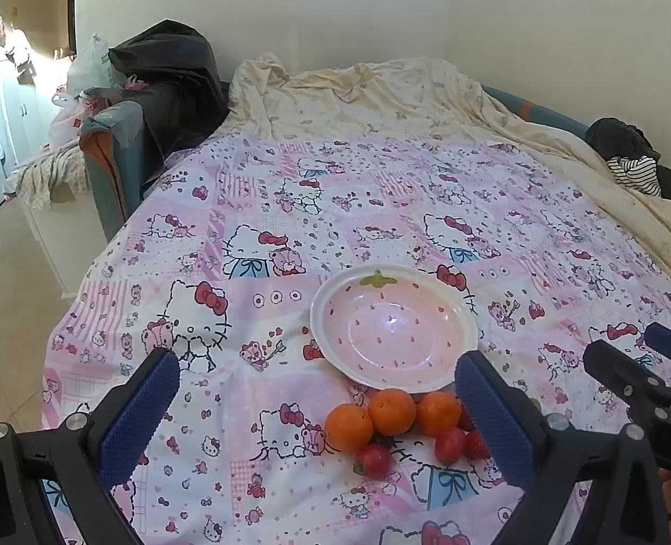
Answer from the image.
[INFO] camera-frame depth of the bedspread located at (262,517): 20.1 cm.
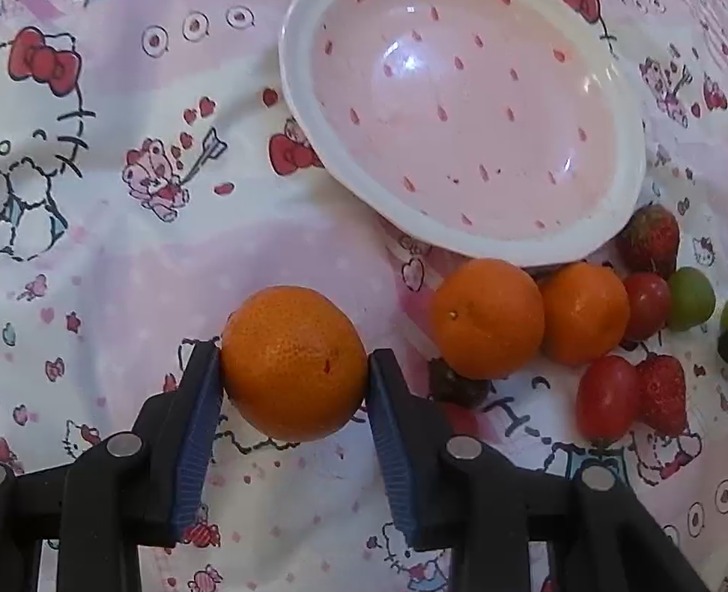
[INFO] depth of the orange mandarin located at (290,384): 10.6 cm.
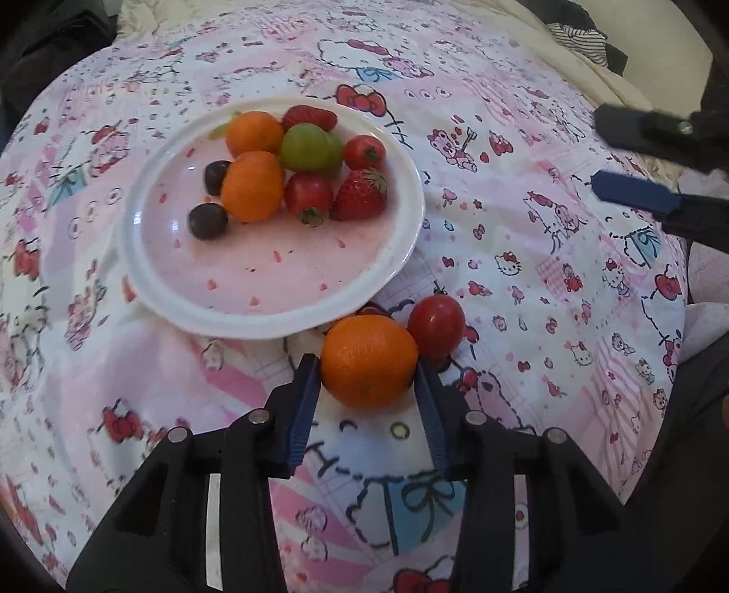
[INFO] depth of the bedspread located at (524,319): 16.1 cm.
